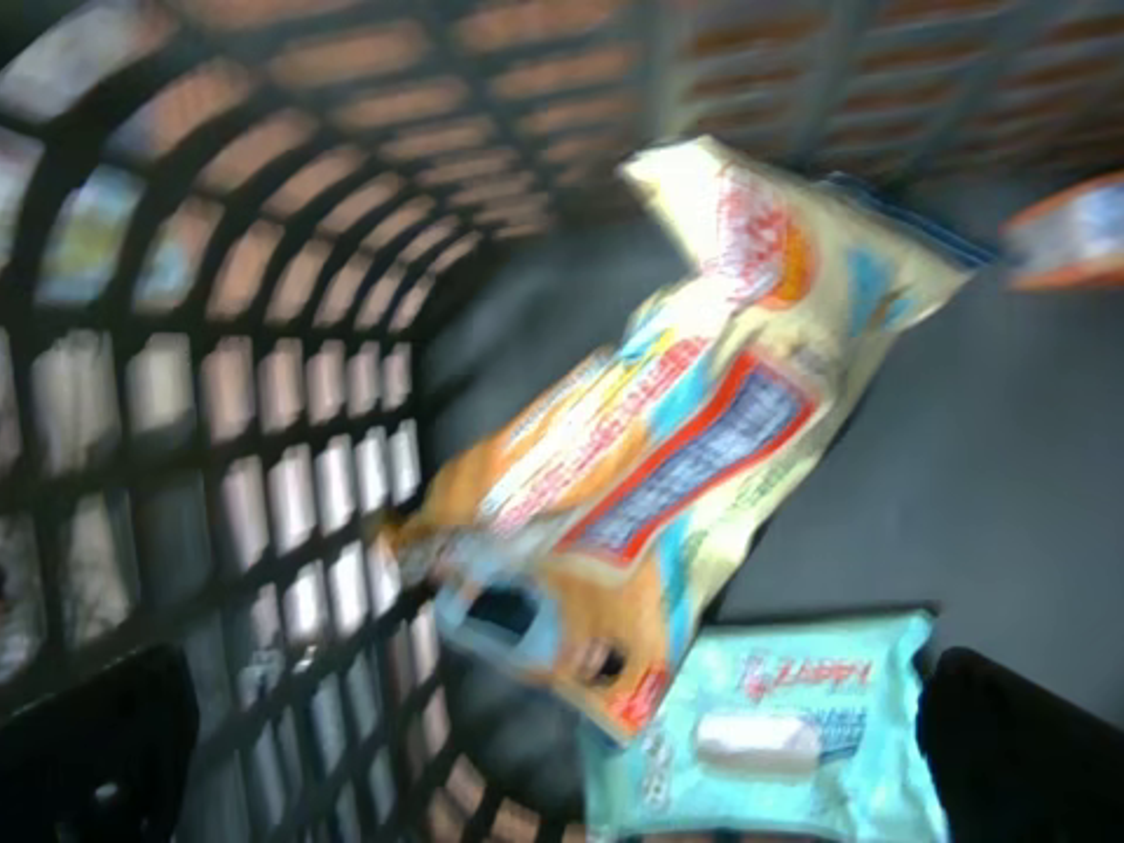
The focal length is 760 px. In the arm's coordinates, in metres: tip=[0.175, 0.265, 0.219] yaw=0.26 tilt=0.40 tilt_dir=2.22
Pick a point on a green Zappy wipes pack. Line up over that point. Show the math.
Green Zappy wipes pack: pixel (773, 750)
Spot straight below the gripper: (619, 504)
Gap right in the picture ~ 0.052 m
Gap up in the picture ~ -0.090 m
Picture right, in the arm's axes = (cos(yaw), sin(yaw)) = (cos(0.26), sin(0.26)) = (0.966, 0.257)
Picture up, in the arm's axes = (-sin(yaw), cos(yaw)) = (-0.257, 0.966)
Move = gap right * picture right + gap up * picture up = 0.052 * (0.966, 0.257) + (-0.090) * (-0.257, 0.966) = (0.073, -0.074) m
Goal = tip + move = (0.175, 0.265) + (0.073, -0.074) = (0.248, 0.191) m
Distance to move = sqrt(0.073**2 + (-0.074)**2) = 0.104 m
Lined up already (within 0.02 m)? 0.104 >= 0.02, so no
